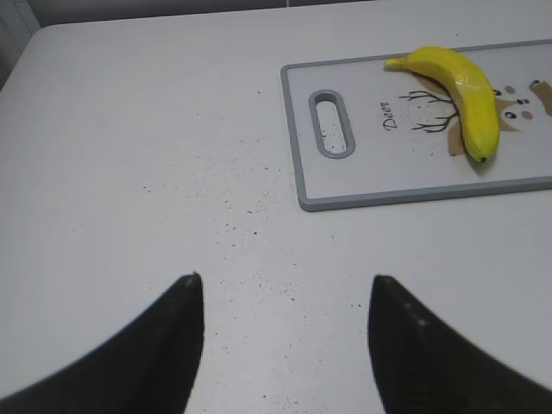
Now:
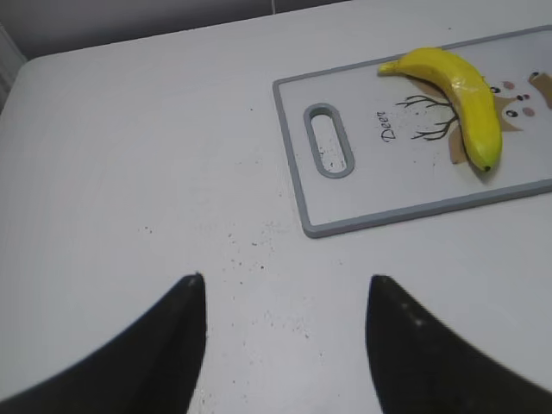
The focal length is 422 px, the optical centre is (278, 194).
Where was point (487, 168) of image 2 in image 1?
[483, 159]
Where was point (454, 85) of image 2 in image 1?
[458, 82]
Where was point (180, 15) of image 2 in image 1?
[196, 0]
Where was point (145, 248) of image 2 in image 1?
[140, 207]
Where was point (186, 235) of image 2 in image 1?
[183, 199]
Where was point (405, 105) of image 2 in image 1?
[409, 99]
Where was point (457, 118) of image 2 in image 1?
[458, 114]
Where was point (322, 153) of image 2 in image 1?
[324, 136]
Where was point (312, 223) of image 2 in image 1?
[308, 197]
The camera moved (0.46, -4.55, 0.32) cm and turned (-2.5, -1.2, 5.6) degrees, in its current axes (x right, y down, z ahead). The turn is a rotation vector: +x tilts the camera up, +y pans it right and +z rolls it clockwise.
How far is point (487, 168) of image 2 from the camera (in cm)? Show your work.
Match in image 1: (483, 159)
Lens distortion: small
Corrected for the turn = (483, 159) rotated by (2.5, 1.2, -5.6) degrees = (490, 119)
Disparity in y = 119 − 168 = -49 px
Pixels from centre = 119 − 194 = -75 px
Depth = (focal length × move down − pixels from centre × move ahead) ÷ disparity = (422 × (-4.55) − (-75) × 0.32) ÷ (-49) = (-1920.1 − (-24)) ÷ (-49) = -1896.1 ÷ (-49) = 38.7 cm
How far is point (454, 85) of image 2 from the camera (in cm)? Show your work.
Match in image 1: (458, 82)
Lens distortion: small
Corrected for the turn = (458, 82) rotated by (2.5, 1.2, -5.6) degrees = (458, 43)
Disparity in y = 43 − 85 = -42 px
Pixels from centre = 43 − 194 = -151 px
Depth = (focal length × move down − pixels from centre × move ahead) ÷ disparity = (422 × (-4.55) − (-151) × 0.32) ÷ (-42) = (-1920.1 − (-48.32)) ÷ (-42) = -1871.78 ÷ (-42) = 44.6 cm
